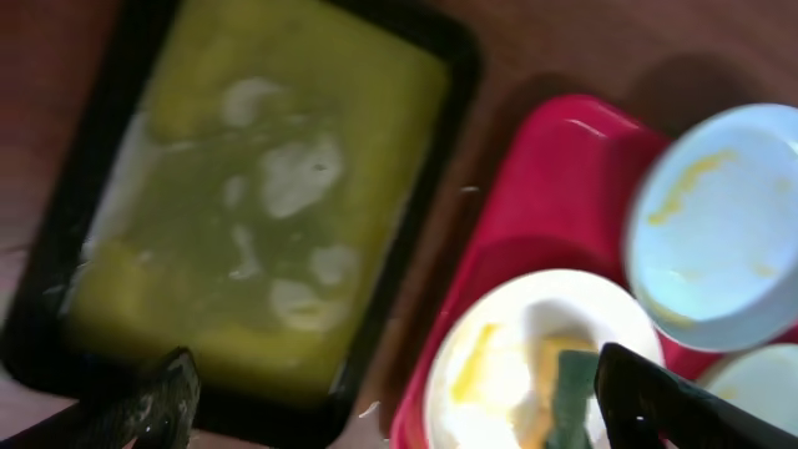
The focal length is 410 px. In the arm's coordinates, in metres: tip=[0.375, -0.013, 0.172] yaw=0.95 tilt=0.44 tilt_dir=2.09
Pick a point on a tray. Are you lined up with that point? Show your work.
Tray: at (56, 369)
Where the gripper would land: (347, 260)
Gap right in the picture ≈ -0.161 m
Gap up in the picture ≈ -0.056 m
Picture right, in the arm's axes = (cos(yaw), sin(yaw)) = (cos(0.95), sin(0.95)) = (0.582, 0.813)
Picture up, in the arm's axes = (-sin(yaw), cos(yaw)) = (-0.813, 0.582)
Move = gap right × picture right + gap up × picture up = -0.161 × (0.582, 0.813) + (-0.056) × (-0.813, 0.582) = (-0.048, -0.163) m
Goal = tip + move = (0.375, -0.013) + (-0.048, -0.163) = (0.327, -0.176) m
Length of the move = √((-0.048)² + (-0.163)²) = 0.170 m
Lined up (within 0.02 m)? 0.170 ≥ 0.02, so no
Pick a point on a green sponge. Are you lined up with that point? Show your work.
Green sponge: at (577, 362)
Where the gripper would land: (347, 260)
Gap right in the picture ≈ 0.165 m
Gap up in the picture ≈ -0.075 m
Picture right, in the arm's axes = (cos(yaw), sin(yaw)) = (cos(0.95), sin(0.95)) = (0.582, 0.813)
Picture up, in the arm's axes = (-sin(yaw), cos(yaw)) = (-0.813, 0.582)
Move = gap right × picture right + gap up × picture up = 0.165 × (0.582, 0.813) + (-0.075) × (-0.813, 0.582) = (0.157, 0.090) m
Goal = tip + move = (0.375, -0.013) + (0.157, 0.090) = (0.532, 0.077) m
Length of the move = √(0.157² + 0.090²) = 0.181 m
Lined up (within 0.02 m)? 0.181 ≥ 0.02, so no
